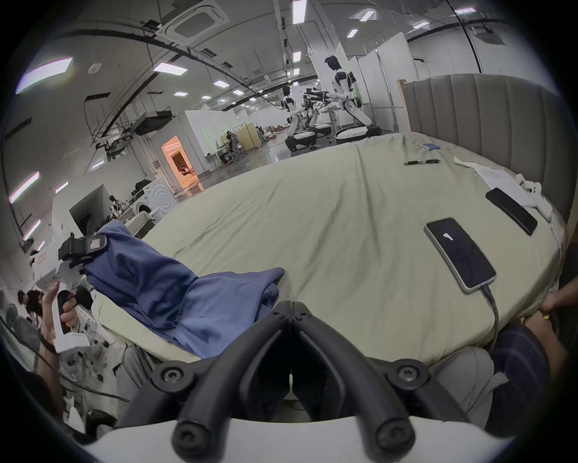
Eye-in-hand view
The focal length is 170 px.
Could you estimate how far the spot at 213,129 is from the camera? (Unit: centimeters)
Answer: 694.5
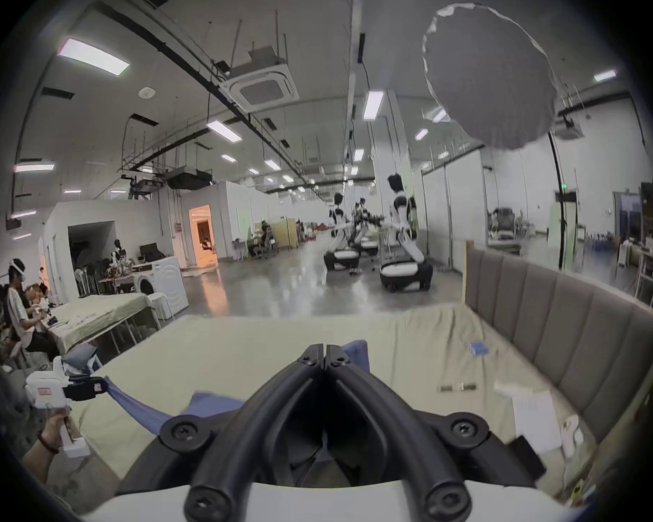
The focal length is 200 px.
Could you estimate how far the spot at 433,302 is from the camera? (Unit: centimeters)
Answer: 211.4
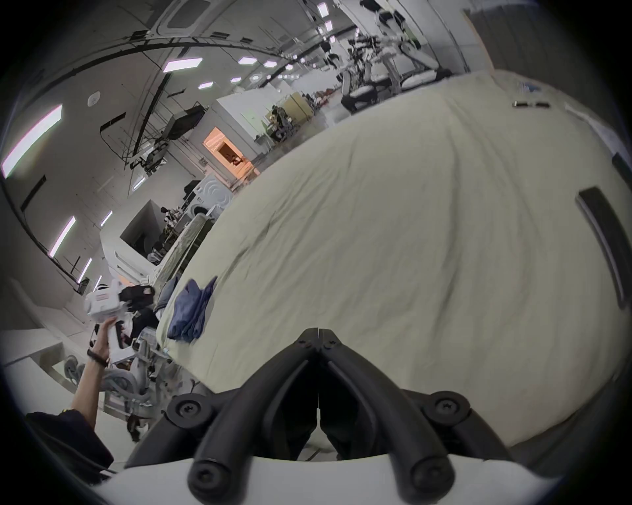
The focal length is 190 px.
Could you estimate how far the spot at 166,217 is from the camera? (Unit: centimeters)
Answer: 447.0
